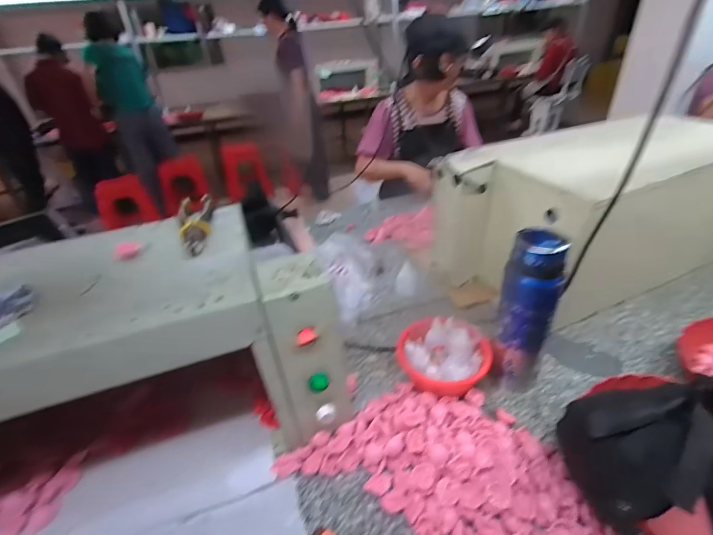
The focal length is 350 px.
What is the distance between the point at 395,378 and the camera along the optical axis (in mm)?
657

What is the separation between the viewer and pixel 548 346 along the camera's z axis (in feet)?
2.194

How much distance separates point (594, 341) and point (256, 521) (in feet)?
2.121

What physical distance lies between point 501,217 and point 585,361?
1.036 feet

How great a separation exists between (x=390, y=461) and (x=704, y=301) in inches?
29.57

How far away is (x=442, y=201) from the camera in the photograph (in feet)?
2.441

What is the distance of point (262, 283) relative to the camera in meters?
0.412

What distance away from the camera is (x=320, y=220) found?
4.054 ft

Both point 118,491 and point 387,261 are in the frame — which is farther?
point 387,261

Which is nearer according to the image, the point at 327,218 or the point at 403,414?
the point at 403,414

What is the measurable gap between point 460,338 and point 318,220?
2.507ft

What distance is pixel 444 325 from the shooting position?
24.80 inches

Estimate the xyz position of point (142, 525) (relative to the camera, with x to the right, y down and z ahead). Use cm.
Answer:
(-28.1, 33.8, 46.5)

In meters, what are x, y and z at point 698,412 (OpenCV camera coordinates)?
(0.389, 0.165, 0.404)

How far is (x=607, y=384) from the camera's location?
557 mm

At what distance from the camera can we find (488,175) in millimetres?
690

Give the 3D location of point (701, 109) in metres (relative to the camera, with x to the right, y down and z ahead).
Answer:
(1.803, -0.822, 1.853)

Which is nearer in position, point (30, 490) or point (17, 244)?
point (30, 490)

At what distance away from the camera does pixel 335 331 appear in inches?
17.54

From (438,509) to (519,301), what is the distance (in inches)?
11.56

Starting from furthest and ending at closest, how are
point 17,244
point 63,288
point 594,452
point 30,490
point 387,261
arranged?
point 17,244 > point 387,261 > point 30,490 > point 63,288 > point 594,452

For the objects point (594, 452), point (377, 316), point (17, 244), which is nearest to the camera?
point (594, 452)

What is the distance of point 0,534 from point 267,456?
35.6 centimetres
